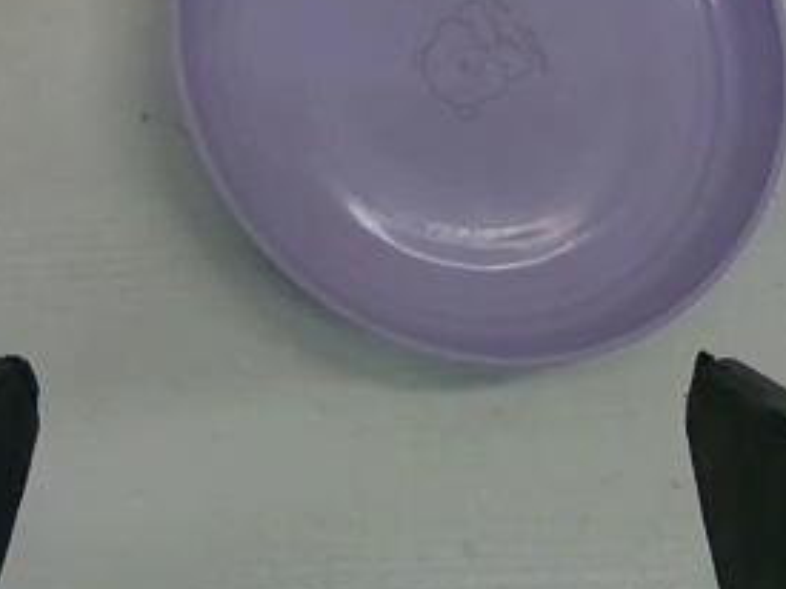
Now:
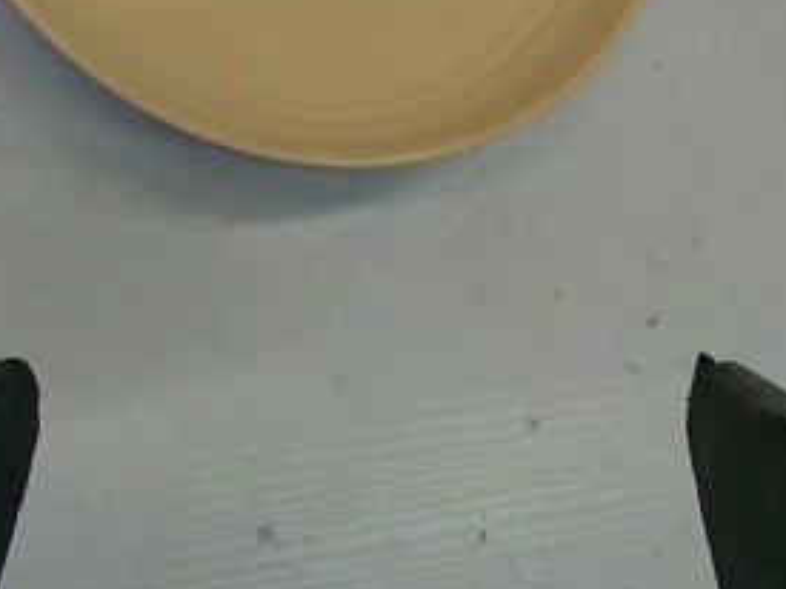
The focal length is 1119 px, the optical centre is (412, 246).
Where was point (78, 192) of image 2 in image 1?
[257, 356]
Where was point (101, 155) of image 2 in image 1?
[280, 325]
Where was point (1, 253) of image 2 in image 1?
[186, 403]
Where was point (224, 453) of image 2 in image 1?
out of view
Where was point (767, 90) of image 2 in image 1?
out of view
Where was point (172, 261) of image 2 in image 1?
[332, 424]
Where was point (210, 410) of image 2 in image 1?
[351, 563]
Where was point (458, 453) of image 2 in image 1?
out of view
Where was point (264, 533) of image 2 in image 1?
out of view
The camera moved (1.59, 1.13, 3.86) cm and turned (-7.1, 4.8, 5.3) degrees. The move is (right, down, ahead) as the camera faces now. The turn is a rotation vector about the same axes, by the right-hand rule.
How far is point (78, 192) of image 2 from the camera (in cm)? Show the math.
Same point in image 1: (257, 356)
Lens distortion: small
Without the rotation = (257, 356) rotated by (7.1, -4.8, -5.3) degrees = (166, 236)
Parallax in x = 166 - 78 = 88 px
Pixels from centre = 166 - 412 = -246 px
Depth = (focal length · move right - pixels from centre · move ahead) / parallax = (1119 · 1.59 - (-246) · 3.86) / 88 = (1779.21 - (-949.56)) / 88 = 2728.77 / 88 = 31.0 cm
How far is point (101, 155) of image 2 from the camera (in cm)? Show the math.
Same point in image 1: (280, 325)
Lens distortion: small
Without the rotation = (280, 325) rotated by (7.1, -4.8, -5.3) degrees = (186, 203)
Parallax in x = 186 - 101 = 85 px
Pixels from centre = 186 - 412 = -226 px
Depth = (focal length · move right - pixels from centre · move ahead) / parallax = (1119 · 1.59 - (-226) · 3.86) / 85 = (1779.21 - (-872.36)) / 85 = 2651.57 / 85 = 31.2 cm
